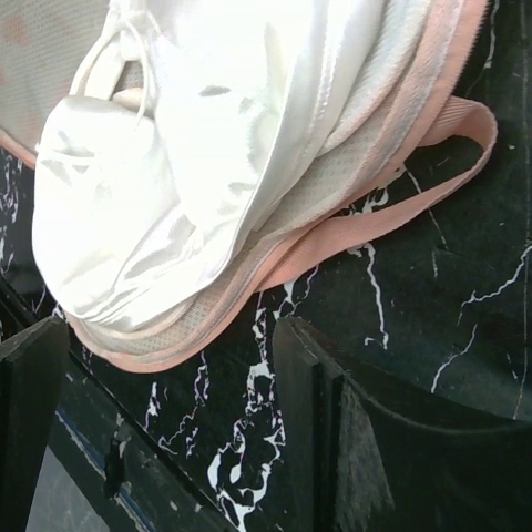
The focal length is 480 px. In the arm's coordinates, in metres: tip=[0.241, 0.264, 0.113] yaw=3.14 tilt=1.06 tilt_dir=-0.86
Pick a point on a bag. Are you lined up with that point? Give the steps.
Bag: pixel (275, 146)
Spot straight below the gripper: (339, 286)
Error right in the picture ≈ 0.001 m
Error up in the picture ≈ 0.057 m
Picture right, in the arm's axes = (cos(yaw), sin(yaw)) = (cos(3.14), sin(3.14)) = (-1.000, 0.002)
Picture up, in the arm's axes = (-sin(yaw), cos(yaw)) = (-0.002, -1.000)
Move = error right × picture right + error up × picture up = 0.001 × (-1.000, 0.002) + 0.057 × (-0.002, -1.000) = (-0.001, -0.057) m
Target = tip + move = (0.241, 0.264) + (-0.001, -0.057) = (0.240, 0.207) m
Length of the move = √((-0.001)² + (-0.057)²) = 0.057 m
Lined up (within 0.02 m)? 0.057 ≥ 0.02, so no
